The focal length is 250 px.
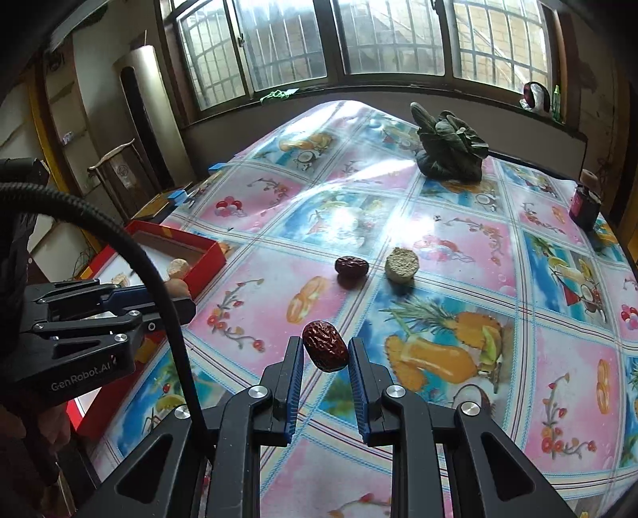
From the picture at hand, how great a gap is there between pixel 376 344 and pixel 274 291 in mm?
105

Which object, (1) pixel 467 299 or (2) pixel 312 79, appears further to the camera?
(2) pixel 312 79

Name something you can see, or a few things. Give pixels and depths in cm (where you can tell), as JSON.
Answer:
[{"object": "red date", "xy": [325, 346], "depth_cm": 11.4}, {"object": "small dark jar", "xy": [585, 205]}]

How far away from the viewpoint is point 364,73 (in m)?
0.961

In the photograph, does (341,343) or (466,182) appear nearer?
(341,343)

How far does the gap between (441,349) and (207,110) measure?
219.7cm

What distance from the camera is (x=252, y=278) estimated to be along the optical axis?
0.243 metres

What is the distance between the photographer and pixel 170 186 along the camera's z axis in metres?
1.547

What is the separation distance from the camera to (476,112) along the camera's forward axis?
2.485 feet

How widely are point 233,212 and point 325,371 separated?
0.992 feet

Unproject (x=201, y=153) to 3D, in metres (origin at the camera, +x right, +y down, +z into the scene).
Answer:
(-0.962, -1.050, 1.610)

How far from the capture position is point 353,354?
0.103 metres

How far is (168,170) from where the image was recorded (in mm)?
1451

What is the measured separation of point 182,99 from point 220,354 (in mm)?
2180

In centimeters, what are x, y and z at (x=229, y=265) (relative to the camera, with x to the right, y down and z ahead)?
(-10.4, -2.1, 26.5)

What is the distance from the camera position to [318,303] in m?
0.208

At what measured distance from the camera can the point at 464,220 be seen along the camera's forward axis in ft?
0.839

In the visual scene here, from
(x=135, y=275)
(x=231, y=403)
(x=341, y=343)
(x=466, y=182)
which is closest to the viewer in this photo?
(x=231, y=403)
